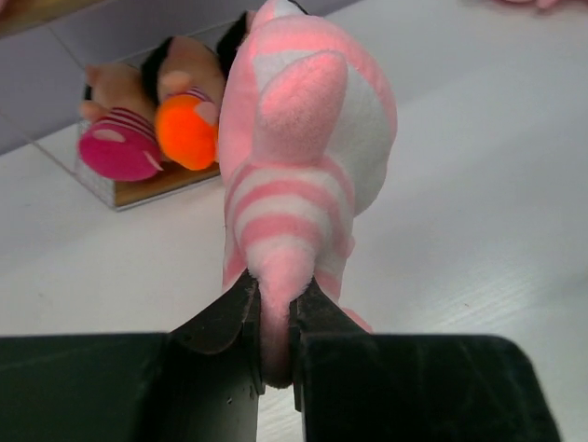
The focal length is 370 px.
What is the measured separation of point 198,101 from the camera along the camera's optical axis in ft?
1.314

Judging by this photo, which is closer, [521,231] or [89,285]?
[521,231]

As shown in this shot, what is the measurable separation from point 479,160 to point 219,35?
1.333ft

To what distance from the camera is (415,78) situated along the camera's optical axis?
1.652ft

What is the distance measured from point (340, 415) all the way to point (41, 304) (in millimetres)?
531

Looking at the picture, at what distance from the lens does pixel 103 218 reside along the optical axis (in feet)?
1.622

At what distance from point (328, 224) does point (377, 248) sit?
0.274 metres

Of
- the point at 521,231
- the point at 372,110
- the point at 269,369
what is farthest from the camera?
the point at 521,231

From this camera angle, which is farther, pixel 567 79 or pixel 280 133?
pixel 567 79

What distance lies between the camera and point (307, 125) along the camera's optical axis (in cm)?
13.7

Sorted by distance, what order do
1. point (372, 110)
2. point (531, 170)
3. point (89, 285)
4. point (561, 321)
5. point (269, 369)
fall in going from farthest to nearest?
point (89, 285)
point (531, 170)
point (561, 321)
point (372, 110)
point (269, 369)

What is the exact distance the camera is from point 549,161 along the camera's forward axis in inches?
15.96

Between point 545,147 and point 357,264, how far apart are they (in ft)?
0.846

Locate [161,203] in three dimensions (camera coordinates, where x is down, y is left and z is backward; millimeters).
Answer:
(-23, 176, -486)

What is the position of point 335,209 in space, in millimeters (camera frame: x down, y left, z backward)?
(-4, -16, -142)

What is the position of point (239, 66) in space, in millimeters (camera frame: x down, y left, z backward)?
(-70, 25, -166)

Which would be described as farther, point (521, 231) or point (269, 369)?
point (521, 231)

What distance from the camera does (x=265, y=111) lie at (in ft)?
0.445

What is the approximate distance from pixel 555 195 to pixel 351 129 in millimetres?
345

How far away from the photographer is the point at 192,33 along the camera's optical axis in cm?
54.9

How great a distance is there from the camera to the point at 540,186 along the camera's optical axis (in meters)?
0.394

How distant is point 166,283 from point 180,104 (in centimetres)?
20.3

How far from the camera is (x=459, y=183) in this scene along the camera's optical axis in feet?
1.359
